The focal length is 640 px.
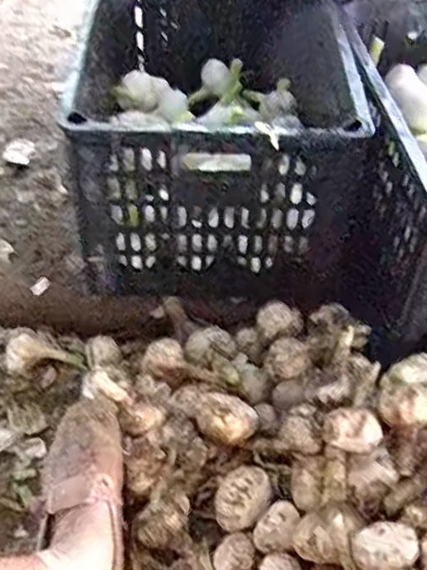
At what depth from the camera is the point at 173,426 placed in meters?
0.688

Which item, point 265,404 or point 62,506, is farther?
point 265,404

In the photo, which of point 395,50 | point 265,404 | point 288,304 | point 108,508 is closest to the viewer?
point 108,508

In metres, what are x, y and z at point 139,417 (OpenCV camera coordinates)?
(-0.077, 0.138, 0.664)

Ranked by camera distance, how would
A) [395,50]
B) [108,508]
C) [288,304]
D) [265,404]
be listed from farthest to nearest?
[395,50]
[288,304]
[265,404]
[108,508]

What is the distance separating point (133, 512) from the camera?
0.641m

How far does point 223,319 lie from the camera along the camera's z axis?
781 millimetres

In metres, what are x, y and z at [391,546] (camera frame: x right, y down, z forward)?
(0.149, 0.219, 0.526)

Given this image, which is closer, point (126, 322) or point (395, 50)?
point (126, 322)

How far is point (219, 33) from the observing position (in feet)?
3.258

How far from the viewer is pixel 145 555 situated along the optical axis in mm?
627

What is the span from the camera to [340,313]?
2.422 ft

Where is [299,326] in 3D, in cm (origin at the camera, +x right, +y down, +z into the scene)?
(9.9, 4.8, 73.6)

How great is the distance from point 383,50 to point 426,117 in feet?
0.542

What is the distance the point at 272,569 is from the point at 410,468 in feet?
0.522

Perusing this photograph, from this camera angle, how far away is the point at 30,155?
38.28 inches

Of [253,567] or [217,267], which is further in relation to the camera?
[217,267]

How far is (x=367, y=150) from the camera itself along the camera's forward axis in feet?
2.072

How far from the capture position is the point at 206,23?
98.6 cm

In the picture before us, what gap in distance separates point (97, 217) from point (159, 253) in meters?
0.082

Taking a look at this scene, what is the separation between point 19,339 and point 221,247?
10.73 inches

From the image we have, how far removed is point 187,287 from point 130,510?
0.261 m

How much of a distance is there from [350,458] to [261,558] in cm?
12.7
